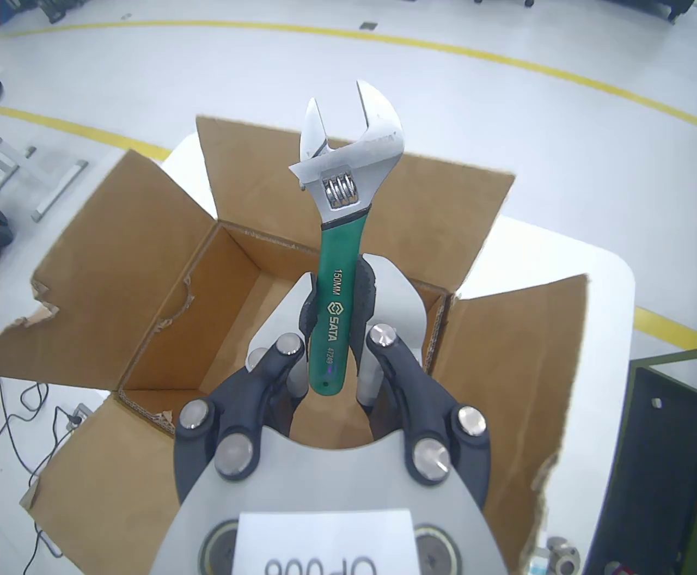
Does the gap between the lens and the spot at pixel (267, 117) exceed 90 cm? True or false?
true
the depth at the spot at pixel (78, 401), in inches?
roughly 39.5 in
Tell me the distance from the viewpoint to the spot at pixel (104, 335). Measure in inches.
roughly 9.6 in
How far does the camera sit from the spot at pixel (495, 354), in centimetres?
roughly 20.0 cm
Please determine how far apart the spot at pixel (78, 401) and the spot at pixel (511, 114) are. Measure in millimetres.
roughly 2521 mm
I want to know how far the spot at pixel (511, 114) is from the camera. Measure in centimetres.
roughly 137.6 cm
